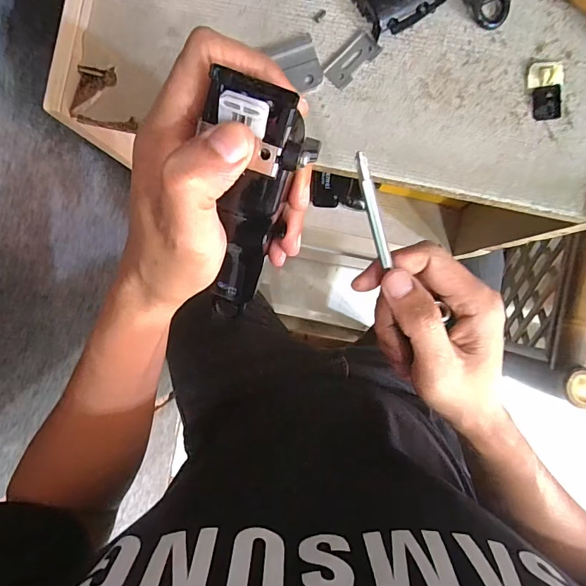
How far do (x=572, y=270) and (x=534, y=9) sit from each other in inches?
23.58

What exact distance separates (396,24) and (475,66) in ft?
0.20

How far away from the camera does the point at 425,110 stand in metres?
0.28

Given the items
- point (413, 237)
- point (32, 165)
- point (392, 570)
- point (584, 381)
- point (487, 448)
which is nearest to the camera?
point (392, 570)

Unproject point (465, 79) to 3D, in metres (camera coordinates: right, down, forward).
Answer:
(0.118, -0.147, 0.283)

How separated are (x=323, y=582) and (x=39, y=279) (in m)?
0.42

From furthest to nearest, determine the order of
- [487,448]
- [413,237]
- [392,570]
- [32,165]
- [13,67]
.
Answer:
1. [413,237]
2. [32,165]
3. [13,67]
4. [487,448]
5. [392,570]

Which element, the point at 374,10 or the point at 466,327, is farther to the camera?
the point at 374,10

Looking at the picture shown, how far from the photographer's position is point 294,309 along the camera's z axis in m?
1.14

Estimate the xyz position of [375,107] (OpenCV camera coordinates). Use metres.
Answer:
(0.057, -0.129, 0.285)

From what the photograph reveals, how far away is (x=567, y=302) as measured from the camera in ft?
2.46

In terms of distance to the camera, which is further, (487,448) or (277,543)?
(487,448)

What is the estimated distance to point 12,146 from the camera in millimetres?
390

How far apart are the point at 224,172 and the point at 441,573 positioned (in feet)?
0.73

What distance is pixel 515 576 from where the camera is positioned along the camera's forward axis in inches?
8.52

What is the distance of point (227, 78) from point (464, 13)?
21.3 cm

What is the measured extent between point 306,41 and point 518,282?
834mm

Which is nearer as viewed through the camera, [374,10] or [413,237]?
[374,10]

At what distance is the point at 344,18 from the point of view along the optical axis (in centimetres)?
28.6

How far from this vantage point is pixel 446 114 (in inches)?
11.16

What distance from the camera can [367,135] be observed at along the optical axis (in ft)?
0.94

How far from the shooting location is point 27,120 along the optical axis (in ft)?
1.31

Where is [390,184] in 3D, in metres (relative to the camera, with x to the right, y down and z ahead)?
(0.126, -0.140, 0.533)
